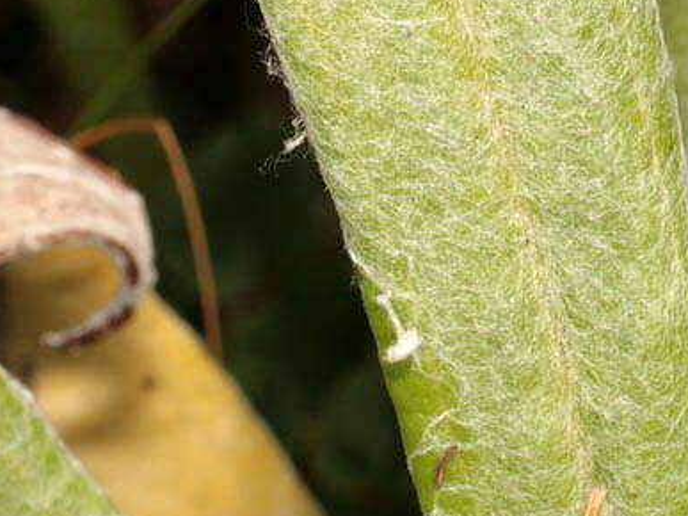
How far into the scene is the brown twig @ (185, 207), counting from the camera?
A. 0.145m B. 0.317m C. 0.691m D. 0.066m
A.
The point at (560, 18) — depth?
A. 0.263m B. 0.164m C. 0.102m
C.
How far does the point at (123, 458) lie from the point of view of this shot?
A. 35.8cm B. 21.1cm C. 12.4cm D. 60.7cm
C.
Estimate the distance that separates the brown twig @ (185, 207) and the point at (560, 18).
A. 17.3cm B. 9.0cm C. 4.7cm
C.
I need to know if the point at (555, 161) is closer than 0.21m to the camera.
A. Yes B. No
A.
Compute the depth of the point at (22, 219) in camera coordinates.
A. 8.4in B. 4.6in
B.
